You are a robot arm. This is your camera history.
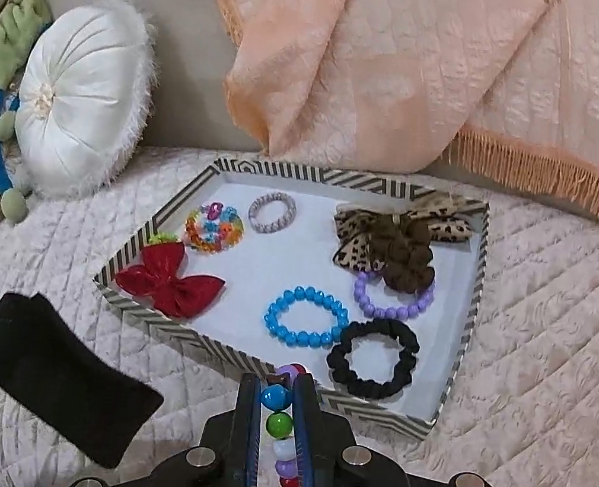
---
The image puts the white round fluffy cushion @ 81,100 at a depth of 474 millimeters.
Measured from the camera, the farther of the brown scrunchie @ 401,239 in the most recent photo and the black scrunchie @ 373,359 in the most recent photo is the brown scrunchie.
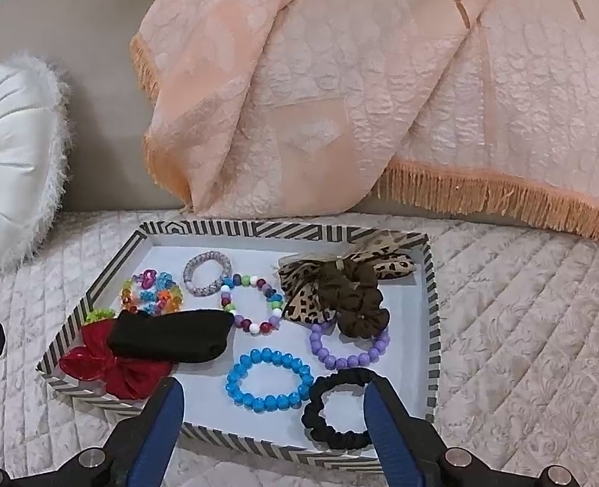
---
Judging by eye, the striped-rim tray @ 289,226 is 380 millimeters from the camera.
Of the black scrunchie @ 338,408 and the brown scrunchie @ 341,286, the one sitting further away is the brown scrunchie.
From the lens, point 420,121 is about 362 millimeters away.
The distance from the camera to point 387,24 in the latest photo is 342 millimeters.
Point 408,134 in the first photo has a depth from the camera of 389 millimeters.
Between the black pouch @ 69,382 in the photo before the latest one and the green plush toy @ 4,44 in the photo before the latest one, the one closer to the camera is the black pouch.
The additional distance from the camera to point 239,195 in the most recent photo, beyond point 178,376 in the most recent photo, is 188 millimeters.
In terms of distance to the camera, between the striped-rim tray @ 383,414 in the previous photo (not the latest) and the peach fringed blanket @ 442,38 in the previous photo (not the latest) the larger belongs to the peach fringed blanket.
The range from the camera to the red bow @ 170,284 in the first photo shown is 320 millimeters.
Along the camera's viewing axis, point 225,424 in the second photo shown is 244 millimeters out.
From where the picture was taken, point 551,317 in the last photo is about 292 millimeters away.
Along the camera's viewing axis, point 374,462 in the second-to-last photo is 71 millimeters out.
